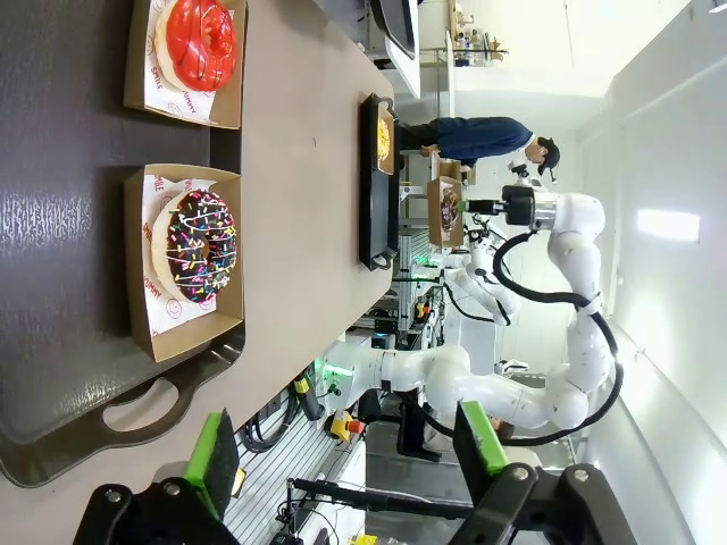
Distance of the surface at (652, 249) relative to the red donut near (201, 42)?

roughly 360.3 cm

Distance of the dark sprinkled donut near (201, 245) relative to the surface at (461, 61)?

roughly 466.5 cm

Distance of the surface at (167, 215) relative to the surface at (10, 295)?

roughly 13.5 cm

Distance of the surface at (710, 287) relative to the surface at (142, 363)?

roughly 297.1 cm

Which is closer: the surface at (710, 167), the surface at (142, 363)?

the surface at (142, 363)

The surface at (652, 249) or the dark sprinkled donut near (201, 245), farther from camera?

the surface at (652, 249)

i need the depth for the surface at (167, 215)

roughly 28.6 cm

